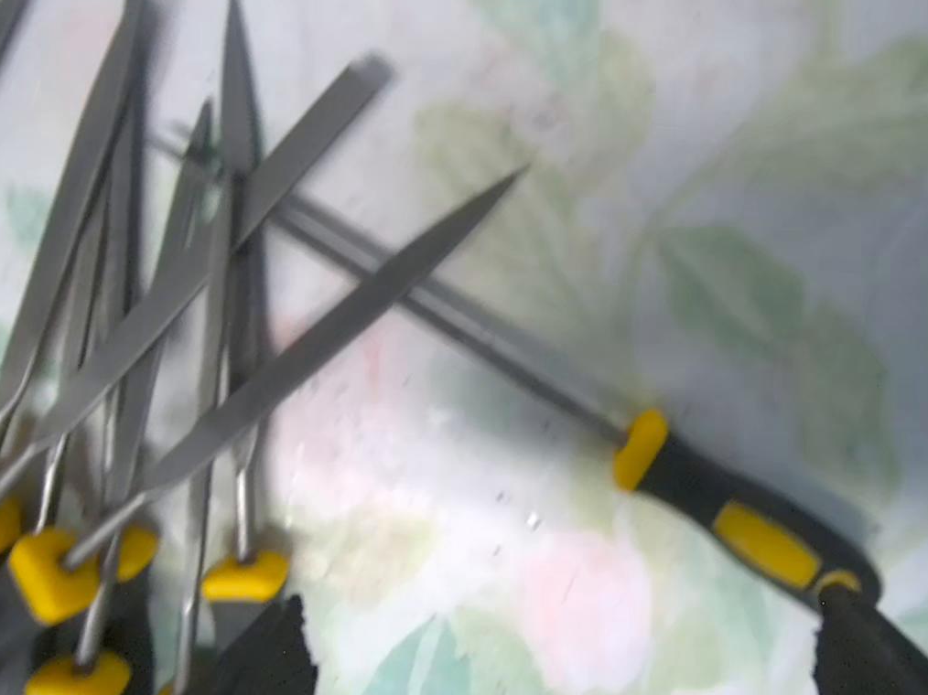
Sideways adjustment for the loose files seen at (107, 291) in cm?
left by 9.7 cm
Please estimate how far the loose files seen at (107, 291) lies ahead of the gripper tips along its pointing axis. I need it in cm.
around 5.6 cm
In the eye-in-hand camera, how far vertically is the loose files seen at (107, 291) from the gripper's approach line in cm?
up by 2.2 cm
